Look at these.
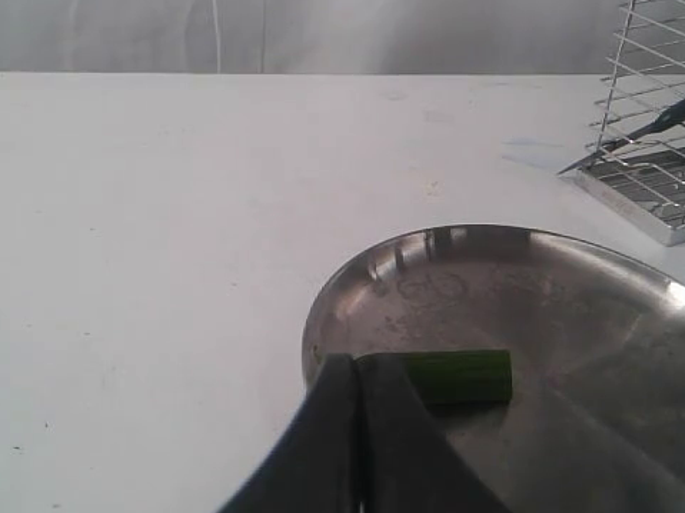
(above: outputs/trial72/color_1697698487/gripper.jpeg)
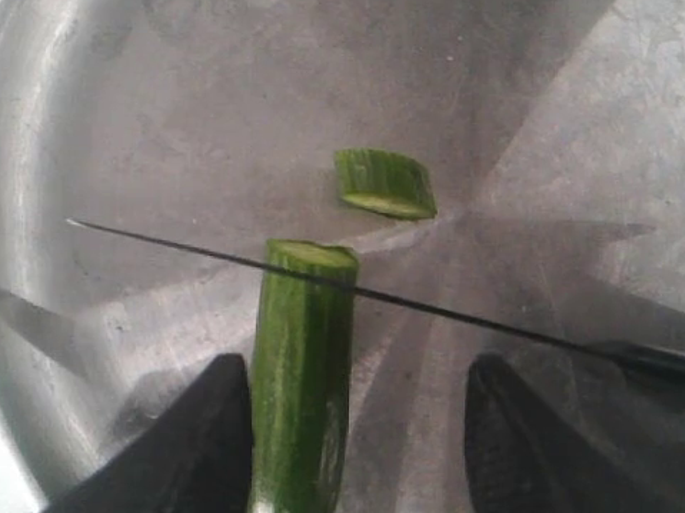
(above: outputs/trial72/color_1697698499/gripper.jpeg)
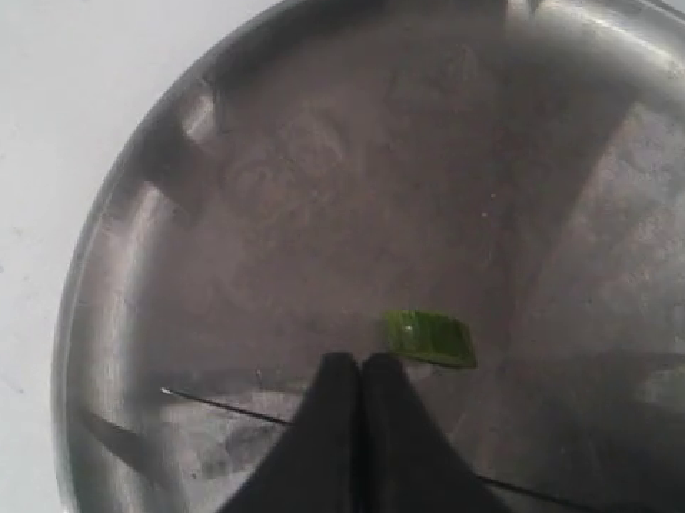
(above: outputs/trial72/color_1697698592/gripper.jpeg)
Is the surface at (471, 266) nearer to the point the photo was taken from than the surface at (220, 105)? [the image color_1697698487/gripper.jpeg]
yes

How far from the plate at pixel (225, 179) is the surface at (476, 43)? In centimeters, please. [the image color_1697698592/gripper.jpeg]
10.1 centimetres

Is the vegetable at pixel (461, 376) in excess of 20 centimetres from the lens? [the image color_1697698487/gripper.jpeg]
yes

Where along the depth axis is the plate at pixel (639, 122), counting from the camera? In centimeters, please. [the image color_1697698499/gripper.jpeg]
21.4 centimetres

